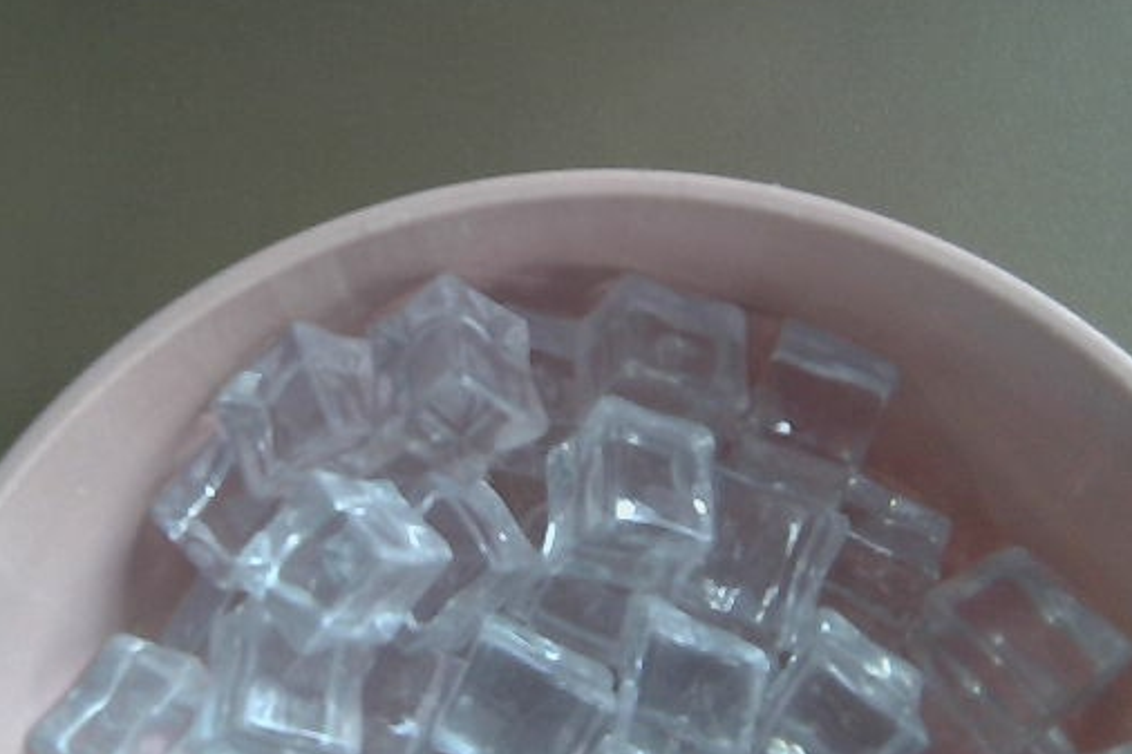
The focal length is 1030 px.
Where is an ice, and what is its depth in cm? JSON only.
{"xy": [108, 746], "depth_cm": 17.1}
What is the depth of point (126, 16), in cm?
23.6
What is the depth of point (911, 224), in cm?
22.8
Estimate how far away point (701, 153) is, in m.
0.230
